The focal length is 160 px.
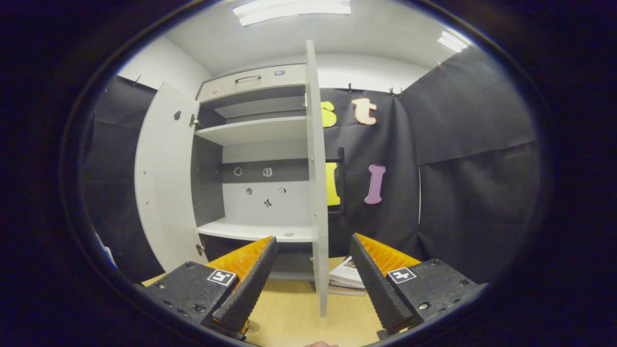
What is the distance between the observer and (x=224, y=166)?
711 mm

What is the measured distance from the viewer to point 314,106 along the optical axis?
214 millimetres

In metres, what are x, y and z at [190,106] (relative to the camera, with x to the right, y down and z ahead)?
(-0.455, -0.308, 0.394)

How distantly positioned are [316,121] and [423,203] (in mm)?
1024

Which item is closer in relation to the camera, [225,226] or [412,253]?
[225,226]

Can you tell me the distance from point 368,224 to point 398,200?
281 millimetres

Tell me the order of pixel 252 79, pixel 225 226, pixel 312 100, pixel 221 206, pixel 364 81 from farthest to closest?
pixel 364 81 > pixel 221 206 > pixel 225 226 > pixel 252 79 > pixel 312 100

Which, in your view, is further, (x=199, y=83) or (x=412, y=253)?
(x=412, y=253)

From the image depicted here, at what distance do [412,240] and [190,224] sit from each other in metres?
1.33

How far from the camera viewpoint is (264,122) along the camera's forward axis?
477mm

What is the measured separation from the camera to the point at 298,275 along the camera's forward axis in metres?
0.53

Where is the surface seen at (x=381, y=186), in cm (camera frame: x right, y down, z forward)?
(47.5, 7.1, 92.9)

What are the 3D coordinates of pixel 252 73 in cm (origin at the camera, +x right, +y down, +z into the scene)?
(-23.2, -48.2, 45.9)

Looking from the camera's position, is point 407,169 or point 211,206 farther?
point 407,169

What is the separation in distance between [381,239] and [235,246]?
0.95 m

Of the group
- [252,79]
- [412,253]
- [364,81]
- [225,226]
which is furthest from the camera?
[364,81]

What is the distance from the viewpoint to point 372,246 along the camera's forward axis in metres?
0.11

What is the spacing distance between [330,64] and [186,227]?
172.8 cm

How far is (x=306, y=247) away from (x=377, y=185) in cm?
61.3

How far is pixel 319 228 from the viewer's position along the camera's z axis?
0.684 feet

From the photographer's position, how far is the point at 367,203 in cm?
92.7

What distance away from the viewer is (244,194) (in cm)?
70.4

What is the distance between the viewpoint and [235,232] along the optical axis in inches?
19.67
